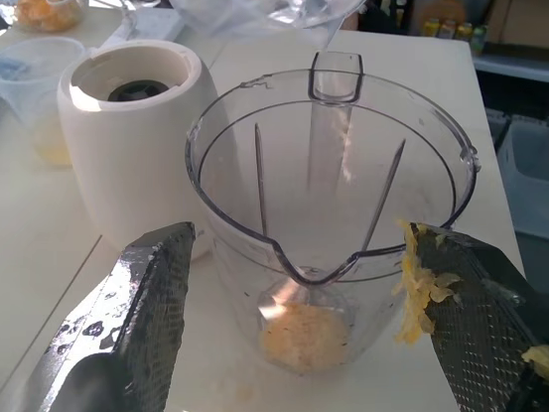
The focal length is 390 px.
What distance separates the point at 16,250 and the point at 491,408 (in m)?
0.39

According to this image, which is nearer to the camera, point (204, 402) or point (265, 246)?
point (265, 246)

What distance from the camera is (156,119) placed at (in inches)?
9.88

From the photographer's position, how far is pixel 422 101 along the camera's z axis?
0.20m

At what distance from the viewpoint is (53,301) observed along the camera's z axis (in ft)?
1.04

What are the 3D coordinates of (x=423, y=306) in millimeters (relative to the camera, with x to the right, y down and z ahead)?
(34, 23, 91)

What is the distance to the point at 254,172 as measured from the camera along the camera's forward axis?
24.8cm

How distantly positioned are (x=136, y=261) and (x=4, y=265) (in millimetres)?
348

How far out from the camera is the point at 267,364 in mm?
284

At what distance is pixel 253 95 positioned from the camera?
215mm

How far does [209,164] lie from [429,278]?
0.443 ft

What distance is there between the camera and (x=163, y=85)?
0.30m

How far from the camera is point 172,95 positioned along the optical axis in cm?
25.4

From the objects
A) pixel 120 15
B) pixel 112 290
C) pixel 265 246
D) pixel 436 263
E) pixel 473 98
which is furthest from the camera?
pixel 120 15

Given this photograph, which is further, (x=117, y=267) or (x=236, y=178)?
(x=236, y=178)

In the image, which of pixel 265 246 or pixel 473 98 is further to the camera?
pixel 473 98

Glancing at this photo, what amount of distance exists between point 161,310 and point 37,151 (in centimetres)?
42.6

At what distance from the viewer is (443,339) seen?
0.09m

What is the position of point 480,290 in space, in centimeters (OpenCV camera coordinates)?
(3.7, 1.5, 7.1)

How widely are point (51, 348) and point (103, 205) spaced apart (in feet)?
0.83

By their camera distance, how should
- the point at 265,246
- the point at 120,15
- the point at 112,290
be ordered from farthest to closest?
the point at 120,15, the point at 265,246, the point at 112,290

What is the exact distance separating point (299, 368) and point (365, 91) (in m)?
0.18

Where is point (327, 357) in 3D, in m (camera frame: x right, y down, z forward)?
(0.032, 0.094, 0.242)
